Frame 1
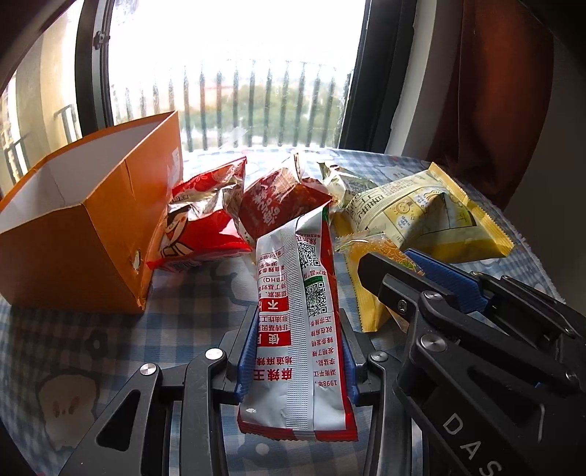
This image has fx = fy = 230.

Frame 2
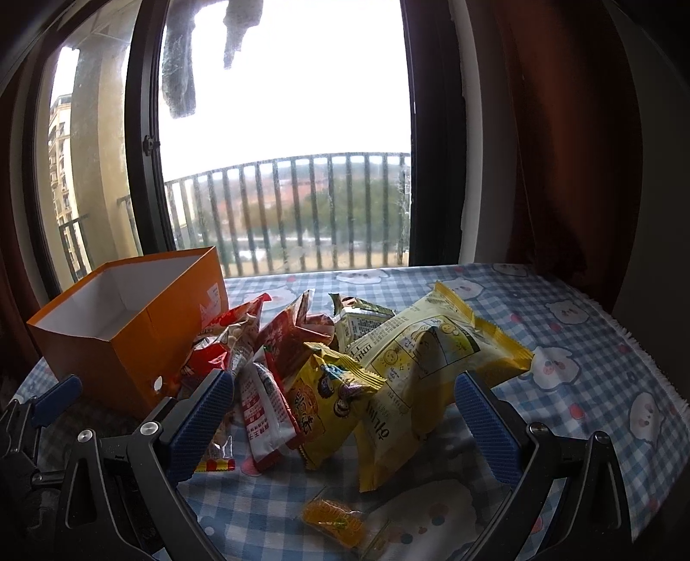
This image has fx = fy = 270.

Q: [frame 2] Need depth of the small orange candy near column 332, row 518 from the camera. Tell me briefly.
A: Somewhere near 13 cm.
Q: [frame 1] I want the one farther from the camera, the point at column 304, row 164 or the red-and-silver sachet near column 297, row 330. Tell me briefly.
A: The point at column 304, row 164, I'd say.
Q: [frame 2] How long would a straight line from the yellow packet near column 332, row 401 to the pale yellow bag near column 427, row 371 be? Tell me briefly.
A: About 7 cm apart.
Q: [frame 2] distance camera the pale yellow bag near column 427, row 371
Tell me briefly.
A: About 18 cm from the camera.
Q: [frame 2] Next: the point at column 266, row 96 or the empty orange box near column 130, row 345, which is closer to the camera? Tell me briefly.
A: The empty orange box near column 130, row 345 sits closer.
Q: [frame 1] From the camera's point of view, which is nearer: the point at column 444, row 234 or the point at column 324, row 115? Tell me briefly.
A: The point at column 444, row 234 is closest.
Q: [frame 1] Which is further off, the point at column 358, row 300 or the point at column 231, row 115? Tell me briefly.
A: The point at column 231, row 115 is further.
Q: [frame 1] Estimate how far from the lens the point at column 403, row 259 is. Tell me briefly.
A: Close to 11 cm.
